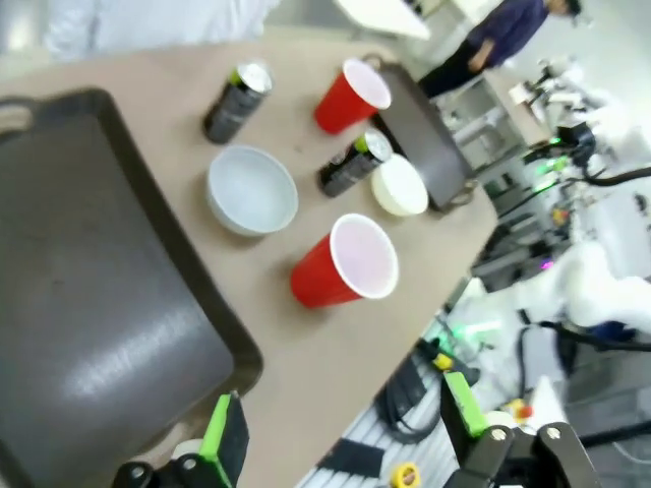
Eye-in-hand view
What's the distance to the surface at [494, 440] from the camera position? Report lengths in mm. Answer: 87 millimeters
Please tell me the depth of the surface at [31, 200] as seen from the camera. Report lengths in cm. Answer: 28.1 centimeters
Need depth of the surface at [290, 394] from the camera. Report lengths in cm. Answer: 39.3 centimeters
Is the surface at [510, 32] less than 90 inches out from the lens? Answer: yep
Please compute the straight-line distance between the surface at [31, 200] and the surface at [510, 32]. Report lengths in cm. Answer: 220.5 centimeters
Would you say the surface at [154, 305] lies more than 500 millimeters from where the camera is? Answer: nope
